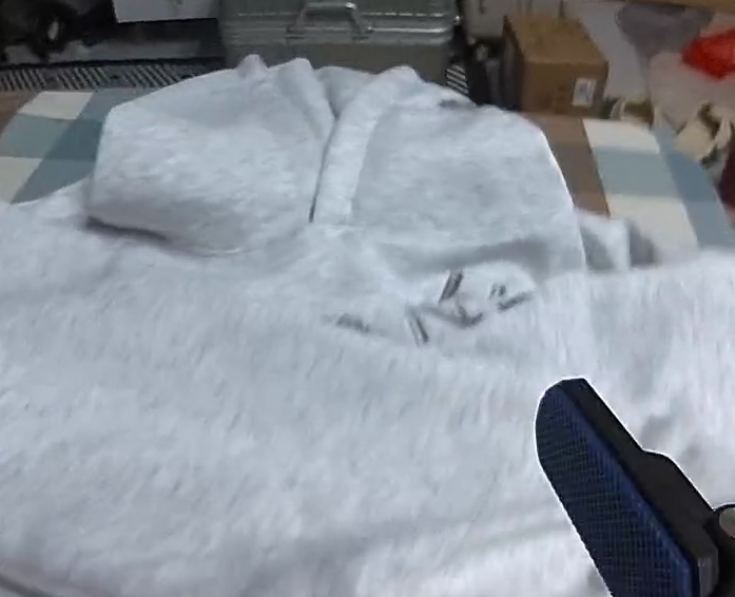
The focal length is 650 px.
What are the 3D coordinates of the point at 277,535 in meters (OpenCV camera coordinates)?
(-0.027, 0.079, 0.206)

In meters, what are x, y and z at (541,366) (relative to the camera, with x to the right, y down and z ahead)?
(0.072, 0.029, 0.262)

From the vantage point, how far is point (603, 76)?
1088 millimetres

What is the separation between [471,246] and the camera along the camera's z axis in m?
0.29

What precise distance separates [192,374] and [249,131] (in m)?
0.12

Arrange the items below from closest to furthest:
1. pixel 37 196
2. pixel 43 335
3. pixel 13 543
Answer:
pixel 13 543 < pixel 43 335 < pixel 37 196

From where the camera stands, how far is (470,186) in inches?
11.53

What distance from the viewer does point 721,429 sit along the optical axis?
0.798 ft

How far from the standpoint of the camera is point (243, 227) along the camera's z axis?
28.2 cm

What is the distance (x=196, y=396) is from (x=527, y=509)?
12.9 centimetres

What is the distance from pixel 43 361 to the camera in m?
0.24

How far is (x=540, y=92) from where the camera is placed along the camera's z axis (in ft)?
3.64

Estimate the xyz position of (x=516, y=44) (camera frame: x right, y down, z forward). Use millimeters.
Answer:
(289, -459, 1133)

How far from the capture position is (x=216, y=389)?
0.794ft

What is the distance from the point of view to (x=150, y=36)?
1420mm

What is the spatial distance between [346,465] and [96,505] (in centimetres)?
8.7

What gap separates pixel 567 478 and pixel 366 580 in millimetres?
127

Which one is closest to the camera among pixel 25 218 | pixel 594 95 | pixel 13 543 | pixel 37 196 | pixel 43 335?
pixel 13 543

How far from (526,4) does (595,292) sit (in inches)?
45.07

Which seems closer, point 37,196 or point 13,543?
point 13,543

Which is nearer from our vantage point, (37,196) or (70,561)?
(70,561)

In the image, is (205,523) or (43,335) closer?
(205,523)
